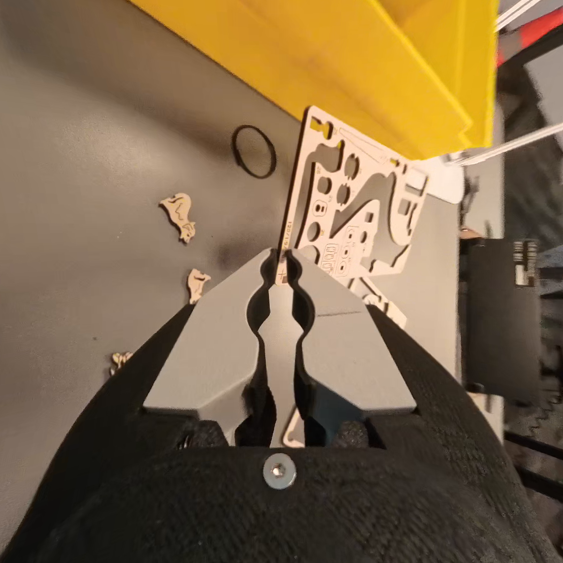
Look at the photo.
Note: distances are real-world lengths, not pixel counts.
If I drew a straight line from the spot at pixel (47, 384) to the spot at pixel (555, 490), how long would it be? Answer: Approx. 264.5 cm
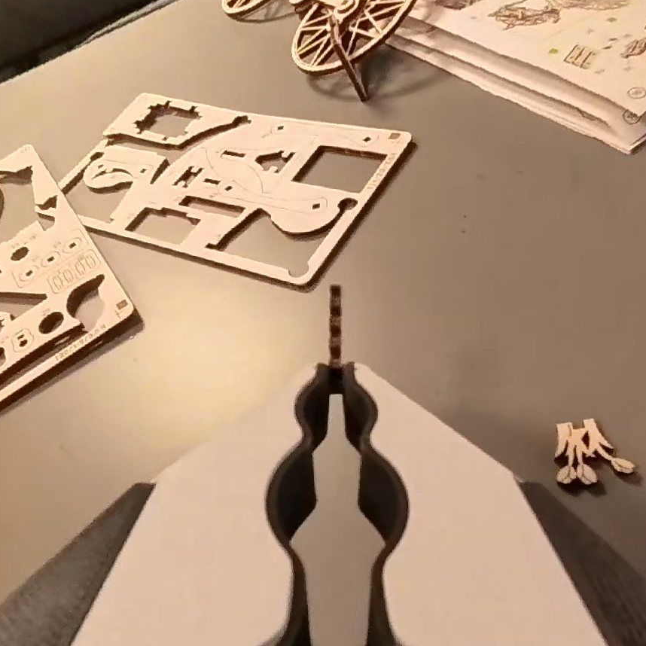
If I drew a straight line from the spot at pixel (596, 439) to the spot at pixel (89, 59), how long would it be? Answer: Approx. 38.9 cm
